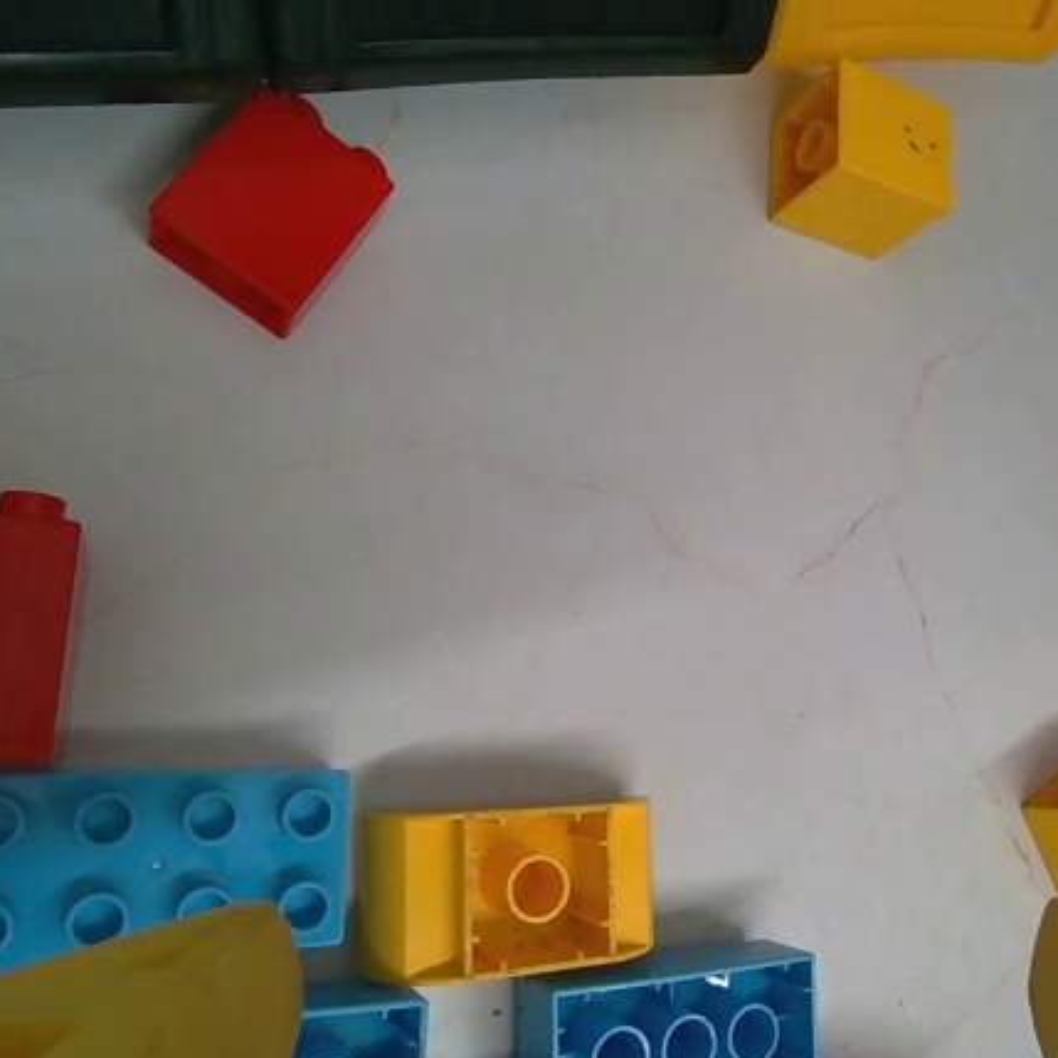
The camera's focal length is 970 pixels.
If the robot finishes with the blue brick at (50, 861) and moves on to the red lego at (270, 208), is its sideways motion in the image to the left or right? Right
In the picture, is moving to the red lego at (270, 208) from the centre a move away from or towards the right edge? Away from
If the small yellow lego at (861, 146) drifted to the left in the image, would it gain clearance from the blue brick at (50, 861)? No
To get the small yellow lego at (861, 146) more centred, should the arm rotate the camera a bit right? Yes
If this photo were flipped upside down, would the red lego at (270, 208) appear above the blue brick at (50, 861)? No
